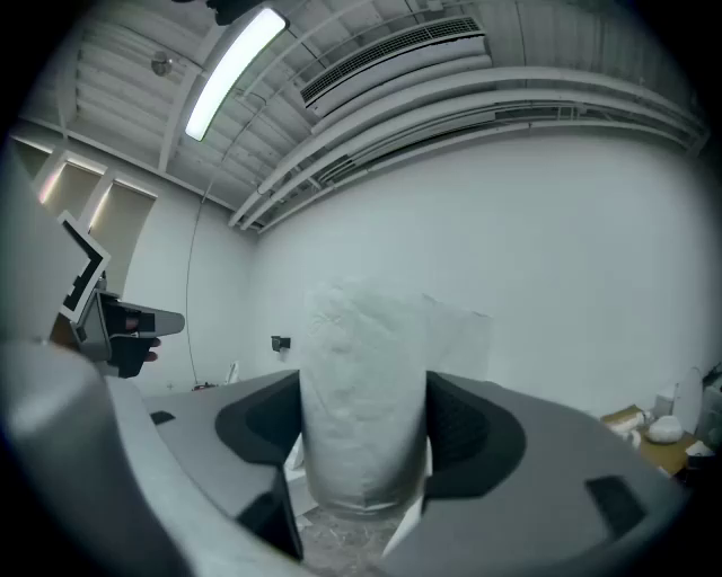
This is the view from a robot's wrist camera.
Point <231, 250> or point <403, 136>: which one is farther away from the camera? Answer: Point <231, 250>
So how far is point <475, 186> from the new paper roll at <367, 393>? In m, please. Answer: 1.30 m
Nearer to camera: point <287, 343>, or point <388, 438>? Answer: Point <388, 438>
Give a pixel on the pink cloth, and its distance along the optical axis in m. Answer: Not in view
